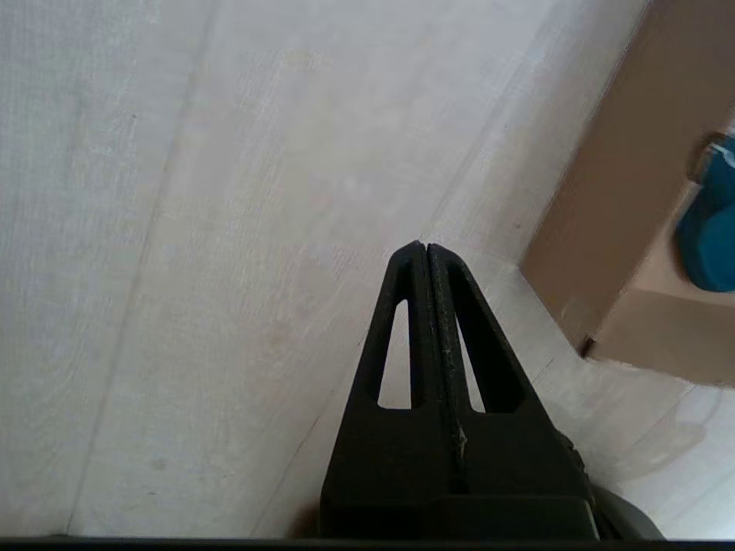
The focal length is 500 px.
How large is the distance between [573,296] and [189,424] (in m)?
0.34

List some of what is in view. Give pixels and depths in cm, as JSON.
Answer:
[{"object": "box wall", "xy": [619, 190], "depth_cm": 31.2}]

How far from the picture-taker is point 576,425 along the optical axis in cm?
52.7

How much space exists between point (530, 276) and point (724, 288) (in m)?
0.18

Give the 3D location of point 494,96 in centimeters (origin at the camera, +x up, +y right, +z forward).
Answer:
(11.9, 8.4, 32.8)

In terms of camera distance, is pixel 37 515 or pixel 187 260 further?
pixel 37 515

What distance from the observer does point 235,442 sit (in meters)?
0.47

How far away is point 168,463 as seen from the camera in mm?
469

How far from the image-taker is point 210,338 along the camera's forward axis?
0.40 meters

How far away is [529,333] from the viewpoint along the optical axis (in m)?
0.45

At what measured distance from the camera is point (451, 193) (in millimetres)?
361

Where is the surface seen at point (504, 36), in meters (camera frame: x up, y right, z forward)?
(0.149, 0.086, 0.309)

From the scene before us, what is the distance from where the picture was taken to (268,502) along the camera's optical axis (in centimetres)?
52.0

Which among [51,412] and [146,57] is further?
[51,412]

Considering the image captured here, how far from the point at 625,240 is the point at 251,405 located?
12.84 inches

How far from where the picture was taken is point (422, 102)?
323 mm

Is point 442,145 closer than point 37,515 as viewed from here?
Yes

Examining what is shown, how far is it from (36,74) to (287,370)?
0.27 metres
